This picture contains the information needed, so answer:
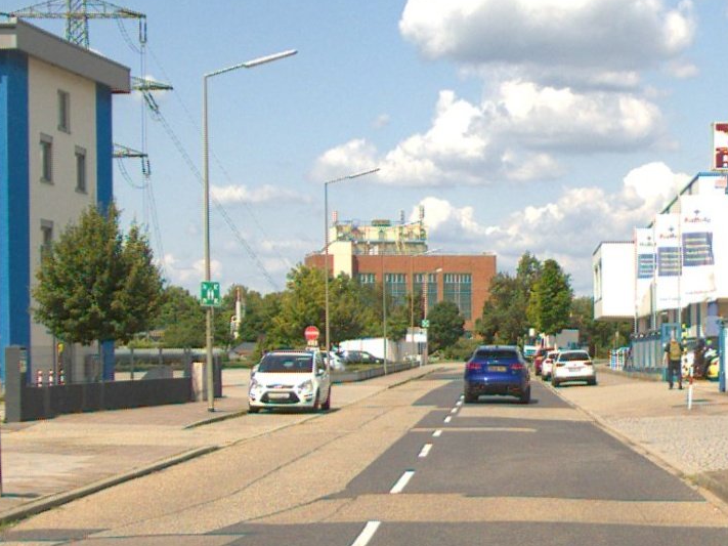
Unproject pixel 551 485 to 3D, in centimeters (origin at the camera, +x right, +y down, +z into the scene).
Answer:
(231, 250, 2029)

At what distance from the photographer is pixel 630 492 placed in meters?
19.1

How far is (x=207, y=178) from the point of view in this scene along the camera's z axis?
43.2 metres

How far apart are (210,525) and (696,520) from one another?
475 centimetres

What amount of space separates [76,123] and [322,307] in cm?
1795

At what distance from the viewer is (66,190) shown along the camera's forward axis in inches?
2549

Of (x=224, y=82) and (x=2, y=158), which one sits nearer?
(x=224, y=82)

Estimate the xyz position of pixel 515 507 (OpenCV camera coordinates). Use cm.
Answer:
(160, 235, 1727)

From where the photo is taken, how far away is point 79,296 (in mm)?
49712

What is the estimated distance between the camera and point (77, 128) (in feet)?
217

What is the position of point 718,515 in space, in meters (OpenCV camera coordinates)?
(3.60, 2.36, 16.51)

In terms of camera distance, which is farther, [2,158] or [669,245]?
[669,245]

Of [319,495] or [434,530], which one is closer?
[434,530]

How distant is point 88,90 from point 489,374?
26381 millimetres

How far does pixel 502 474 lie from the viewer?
21738mm

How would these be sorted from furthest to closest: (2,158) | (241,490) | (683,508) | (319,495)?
1. (2,158)
2. (241,490)
3. (319,495)
4. (683,508)

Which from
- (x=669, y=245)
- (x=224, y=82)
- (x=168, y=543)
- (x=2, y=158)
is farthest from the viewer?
(x=669, y=245)

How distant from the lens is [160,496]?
792 inches

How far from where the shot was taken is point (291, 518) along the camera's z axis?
16.8 metres

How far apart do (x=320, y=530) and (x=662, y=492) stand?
5405 millimetres

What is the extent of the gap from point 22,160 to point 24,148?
0.62 meters

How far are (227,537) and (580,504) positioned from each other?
4.41 metres

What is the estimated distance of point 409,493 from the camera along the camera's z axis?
19.2 meters
